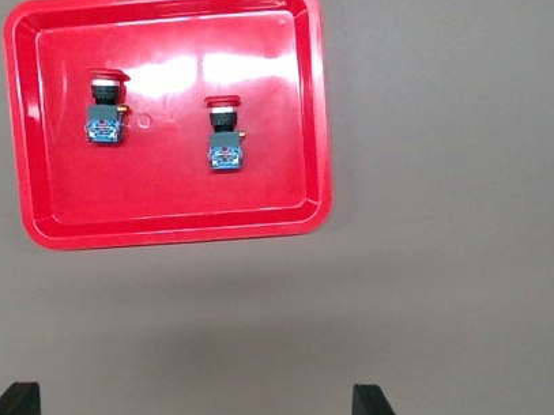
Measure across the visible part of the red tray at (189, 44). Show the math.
Physical size ≈ 32.7 cm
Edge pixels: (13, 126), (324, 104)
Size in the image = √((324 - 13)² + (126 - 104)²) = 312 px
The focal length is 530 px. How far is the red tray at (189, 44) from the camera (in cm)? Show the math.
Distance from the camera = focal length × physical size / size in the image = 530 × 32.7 / 312 = 55.5 cm
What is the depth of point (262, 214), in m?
0.58
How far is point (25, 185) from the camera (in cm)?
56.2
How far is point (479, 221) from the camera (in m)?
0.58
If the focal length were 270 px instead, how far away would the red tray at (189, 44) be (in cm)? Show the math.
Distance from the camera = focal length × physical size / size in the image = 270 × 32.7 / 312 = 28.3 cm
